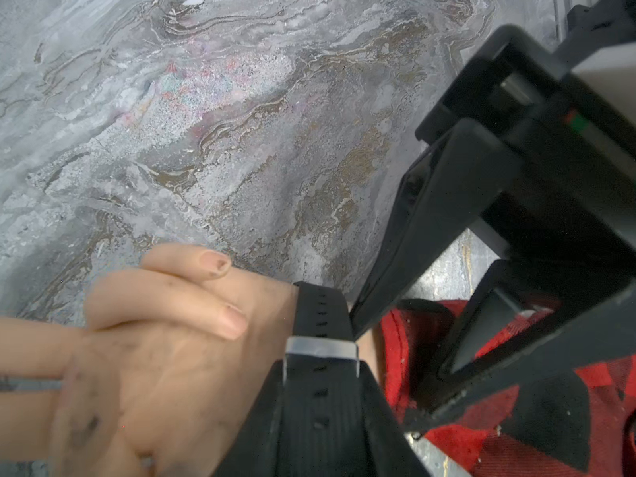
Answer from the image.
Distance of point 328,341 relative to point 134,323 (cm)? Leave out the unit.
Answer:
8.1
checking depth order, point 289,171 or point 328,341 nearer the camera?
Answer:
point 328,341
How much extra distance from the camera does point 44,27 have compared with point 260,460 (cm)? Leave out the unit.
Answer:
17.6
What's the camera depth reading for point 134,323 (cm)? Leave out the unit.
Answer:
11.1
